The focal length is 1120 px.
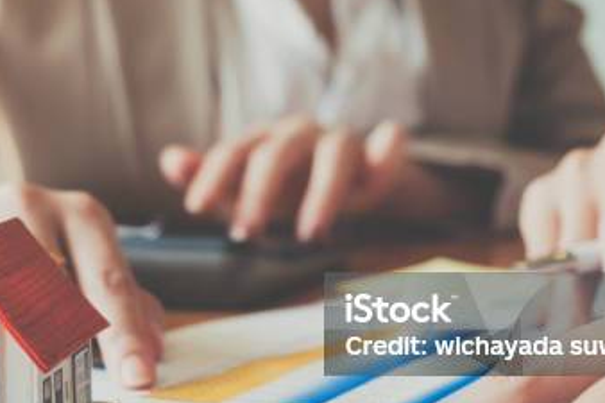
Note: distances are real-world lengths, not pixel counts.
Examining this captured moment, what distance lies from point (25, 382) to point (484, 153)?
0.71 m

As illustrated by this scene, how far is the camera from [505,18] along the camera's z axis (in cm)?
129

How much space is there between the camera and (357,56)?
117cm

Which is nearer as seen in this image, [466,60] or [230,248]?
[230,248]

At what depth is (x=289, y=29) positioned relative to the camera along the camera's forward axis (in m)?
1.16

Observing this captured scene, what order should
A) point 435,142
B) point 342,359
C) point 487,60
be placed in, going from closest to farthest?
point 342,359 < point 435,142 < point 487,60

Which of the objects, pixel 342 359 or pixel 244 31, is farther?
pixel 244 31

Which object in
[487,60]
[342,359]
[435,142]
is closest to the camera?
[342,359]

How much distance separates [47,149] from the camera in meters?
1.11

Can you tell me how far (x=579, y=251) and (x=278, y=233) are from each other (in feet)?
1.08

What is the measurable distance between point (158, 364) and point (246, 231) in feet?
1.04

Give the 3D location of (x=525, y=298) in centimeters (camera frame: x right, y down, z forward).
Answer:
(12, 5, 63)

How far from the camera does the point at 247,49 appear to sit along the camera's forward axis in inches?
45.9

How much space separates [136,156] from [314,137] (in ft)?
0.92

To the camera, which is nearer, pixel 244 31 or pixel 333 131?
pixel 333 131

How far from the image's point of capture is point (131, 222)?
108 centimetres

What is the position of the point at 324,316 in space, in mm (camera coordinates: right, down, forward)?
(12, 64, 634)

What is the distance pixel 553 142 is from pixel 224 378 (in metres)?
0.86

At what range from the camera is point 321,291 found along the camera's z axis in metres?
0.73

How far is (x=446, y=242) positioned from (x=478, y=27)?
39cm

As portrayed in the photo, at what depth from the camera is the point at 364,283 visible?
714 millimetres

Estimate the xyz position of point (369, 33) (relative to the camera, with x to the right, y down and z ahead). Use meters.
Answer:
(0.07, -0.18, 1.19)

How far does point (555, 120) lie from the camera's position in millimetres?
1298
